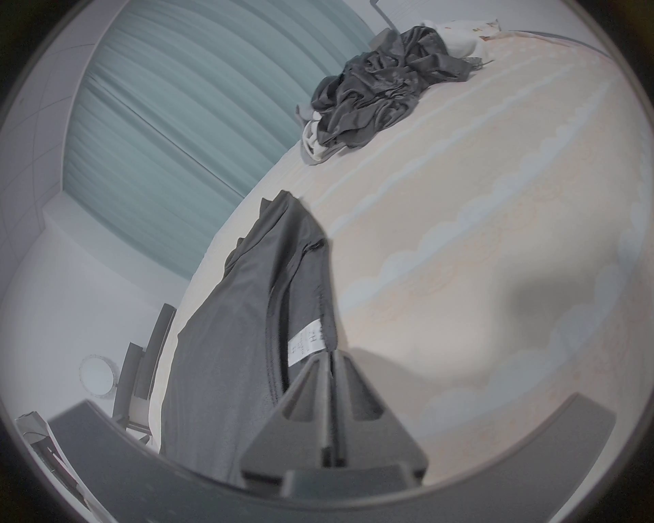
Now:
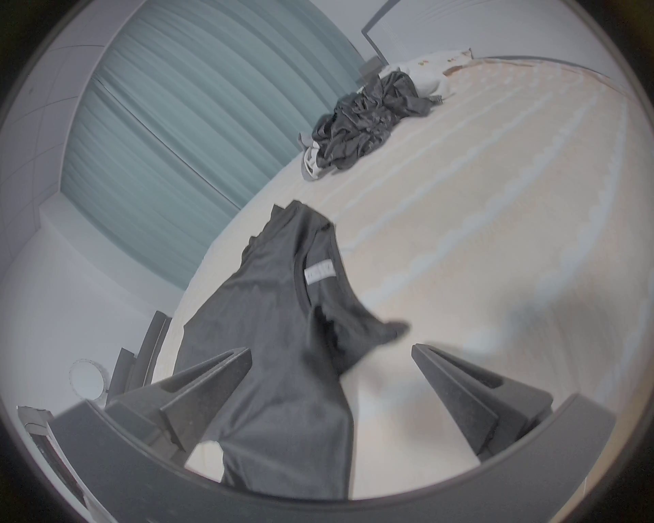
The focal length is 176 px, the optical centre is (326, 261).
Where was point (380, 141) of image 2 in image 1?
[406, 108]
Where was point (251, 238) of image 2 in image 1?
[240, 240]
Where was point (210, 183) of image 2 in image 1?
[212, 172]
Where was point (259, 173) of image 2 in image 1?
[263, 159]
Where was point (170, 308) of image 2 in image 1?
[177, 301]
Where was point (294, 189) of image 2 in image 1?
[293, 175]
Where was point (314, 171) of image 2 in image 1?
[315, 151]
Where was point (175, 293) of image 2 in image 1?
[182, 285]
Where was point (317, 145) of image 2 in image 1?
[318, 116]
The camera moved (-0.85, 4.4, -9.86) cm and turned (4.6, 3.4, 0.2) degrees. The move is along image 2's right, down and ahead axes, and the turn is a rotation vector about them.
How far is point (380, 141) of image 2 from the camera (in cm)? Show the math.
Same point in image 1: (406, 108)
Lens distortion: too large to triangulate
Depth by eye ≈ 31.5 cm
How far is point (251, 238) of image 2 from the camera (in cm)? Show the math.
Same point in image 1: (240, 240)
Lens distortion: too large to triangulate
Depth by eye ≈ 42.6 cm
